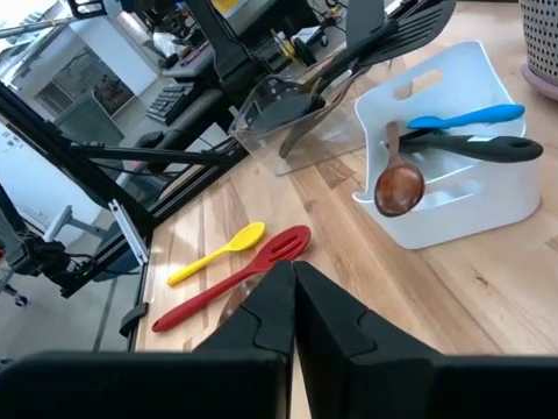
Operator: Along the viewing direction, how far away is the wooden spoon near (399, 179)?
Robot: About 30.6 centimeters
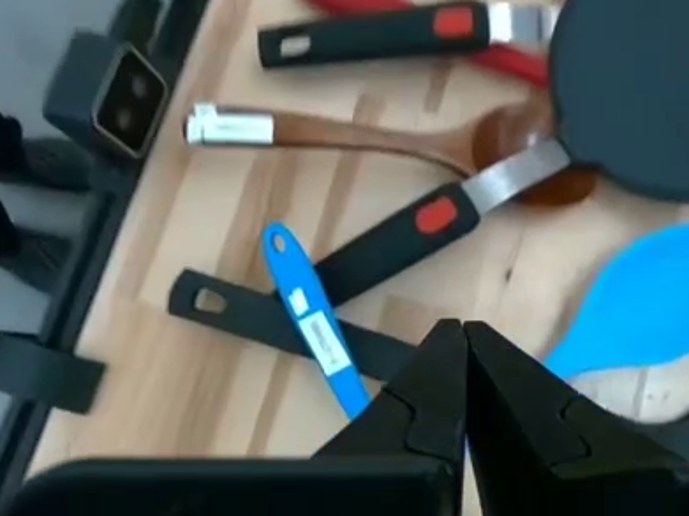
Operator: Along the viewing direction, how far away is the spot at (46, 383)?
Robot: About 29.1 centimeters
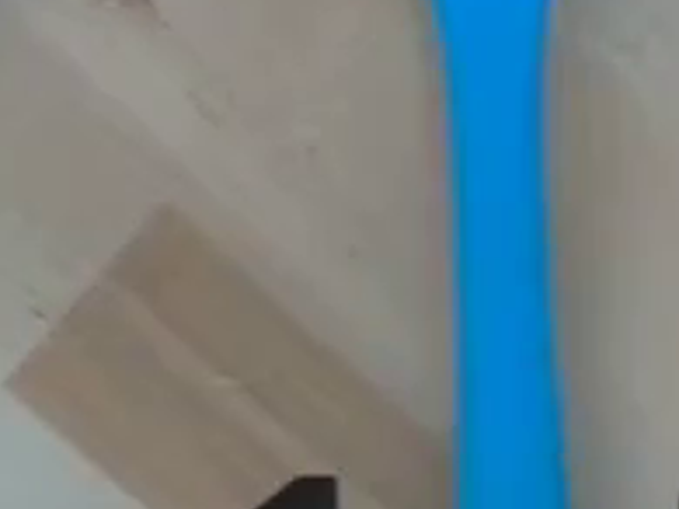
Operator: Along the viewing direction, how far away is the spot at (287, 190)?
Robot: About 15.7 centimeters
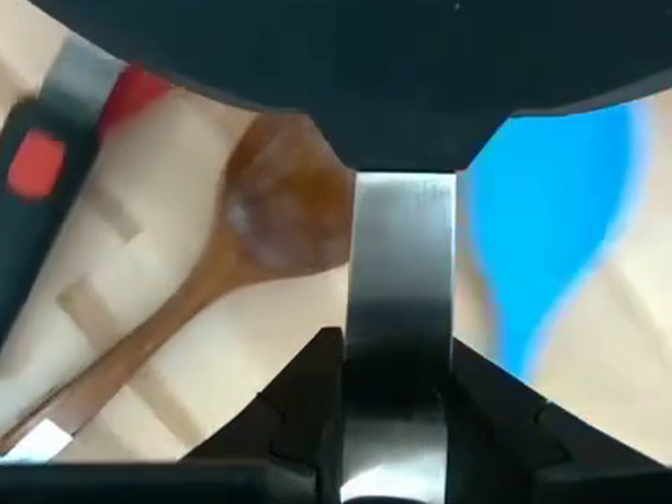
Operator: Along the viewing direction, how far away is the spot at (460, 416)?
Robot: About 7.7 centimeters
